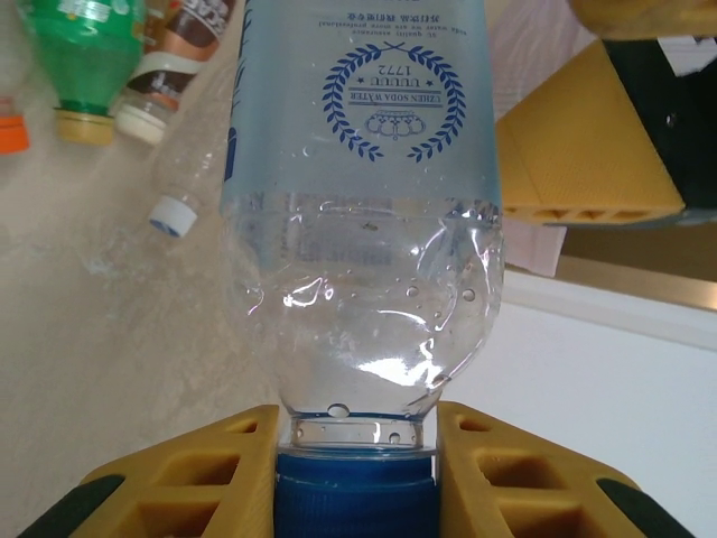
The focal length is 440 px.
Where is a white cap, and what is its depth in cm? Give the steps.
Position in the image: (173, 218)
Edge pixels: (165, 232), (180, 202)
Size in pixels = √((180 − 165)² + (232 − 202)²) = 34 px
Physical size ≈ 2.6 cm
Distance = focal length × physical size ÷ size in pixels = 440 × 2.6 ÷ 34 = 33.6 cm
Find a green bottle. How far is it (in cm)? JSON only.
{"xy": [87, 39], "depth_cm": 24.0}
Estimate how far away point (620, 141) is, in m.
0.127
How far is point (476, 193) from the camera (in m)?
0.086
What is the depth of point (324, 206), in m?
0.082
